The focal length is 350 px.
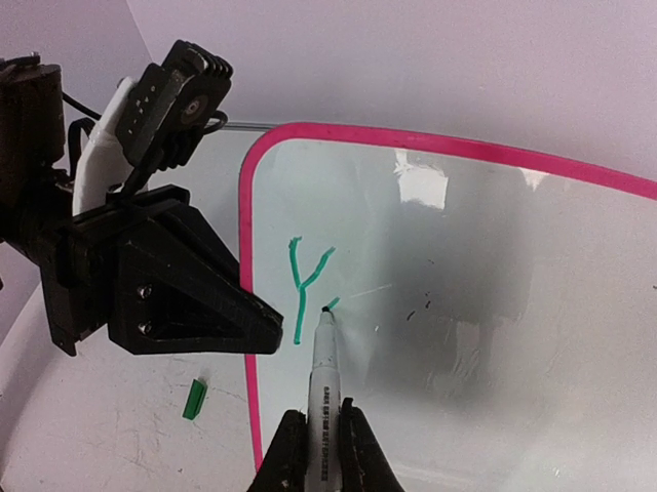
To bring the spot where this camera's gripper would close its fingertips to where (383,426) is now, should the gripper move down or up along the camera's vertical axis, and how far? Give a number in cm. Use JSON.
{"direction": "down", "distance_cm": 3.0}

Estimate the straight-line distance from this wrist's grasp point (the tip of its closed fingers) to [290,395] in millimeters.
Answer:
67

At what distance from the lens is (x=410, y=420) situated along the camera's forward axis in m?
0.138

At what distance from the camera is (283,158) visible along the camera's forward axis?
0.125 metres

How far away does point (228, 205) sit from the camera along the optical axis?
1.619ft

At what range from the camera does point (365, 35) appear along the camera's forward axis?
1.445 ft

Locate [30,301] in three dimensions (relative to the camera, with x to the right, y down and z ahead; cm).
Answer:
(-49.3, 9.3, 45.5)

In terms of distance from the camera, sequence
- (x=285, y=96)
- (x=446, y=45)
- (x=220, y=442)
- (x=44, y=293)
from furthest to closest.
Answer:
(x=285, y=96), (x=446, y=45), (x=220, y=442), (x=44, y=293)

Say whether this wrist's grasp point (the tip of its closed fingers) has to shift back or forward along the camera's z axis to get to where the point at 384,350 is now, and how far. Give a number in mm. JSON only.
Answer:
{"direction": "forward", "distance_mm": 38}

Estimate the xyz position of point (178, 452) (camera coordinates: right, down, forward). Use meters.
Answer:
(-0.141, 0.203, 0.289)

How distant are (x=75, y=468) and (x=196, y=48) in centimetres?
43.5

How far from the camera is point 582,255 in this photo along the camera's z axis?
95 mm

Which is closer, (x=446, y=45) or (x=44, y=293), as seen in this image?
(x=44, y=293)

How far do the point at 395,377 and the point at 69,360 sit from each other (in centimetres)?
44.9

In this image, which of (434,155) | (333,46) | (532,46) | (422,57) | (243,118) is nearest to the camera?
(434,155)

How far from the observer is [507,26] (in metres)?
0.343

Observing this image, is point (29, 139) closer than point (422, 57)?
Yes

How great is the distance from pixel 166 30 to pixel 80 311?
0.642 m

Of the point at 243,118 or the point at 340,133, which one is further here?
the point at 243,118

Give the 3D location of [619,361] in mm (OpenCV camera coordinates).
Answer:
(117, 45, 99)

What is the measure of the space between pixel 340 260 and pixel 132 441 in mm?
335

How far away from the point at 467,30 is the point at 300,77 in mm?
283

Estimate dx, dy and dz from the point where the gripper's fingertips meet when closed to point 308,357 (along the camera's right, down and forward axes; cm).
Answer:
(-0.8, -0.4, 5.3)

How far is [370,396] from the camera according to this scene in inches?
5.57

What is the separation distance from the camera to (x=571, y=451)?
4.60 inches

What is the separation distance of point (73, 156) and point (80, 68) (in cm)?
54.2

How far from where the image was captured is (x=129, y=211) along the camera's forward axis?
150mm
